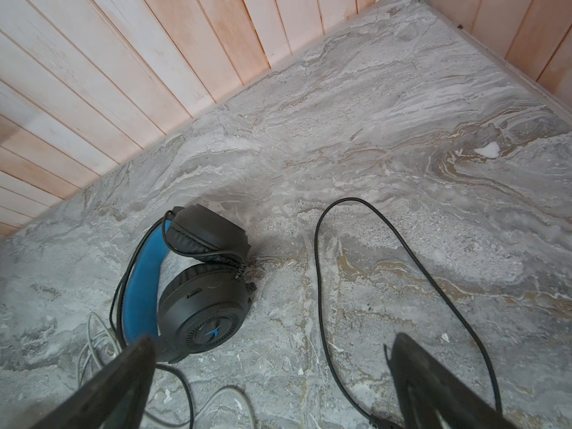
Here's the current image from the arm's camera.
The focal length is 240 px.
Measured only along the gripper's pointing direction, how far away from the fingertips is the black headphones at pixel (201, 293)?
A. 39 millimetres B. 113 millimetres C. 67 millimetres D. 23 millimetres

B. 113 millimetres

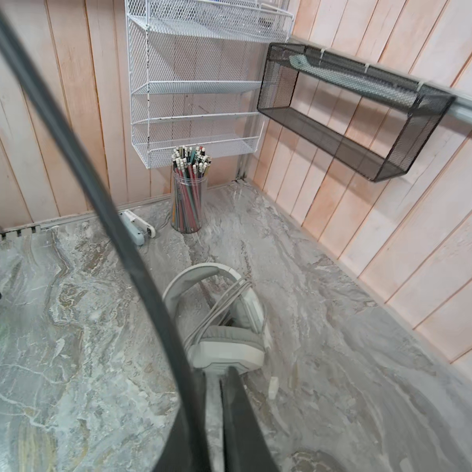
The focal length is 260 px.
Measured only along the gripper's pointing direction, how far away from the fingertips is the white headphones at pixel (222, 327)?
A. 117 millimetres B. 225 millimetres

B. 225 millimetres

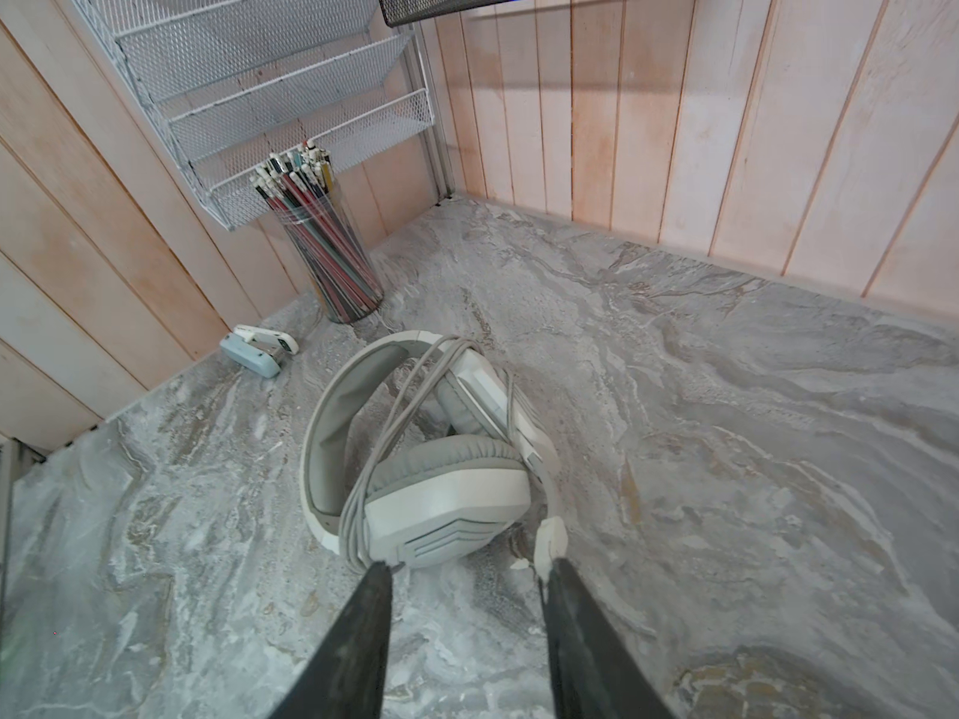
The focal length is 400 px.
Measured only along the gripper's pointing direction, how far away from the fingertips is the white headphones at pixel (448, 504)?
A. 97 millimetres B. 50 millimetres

A. 97 millimetres

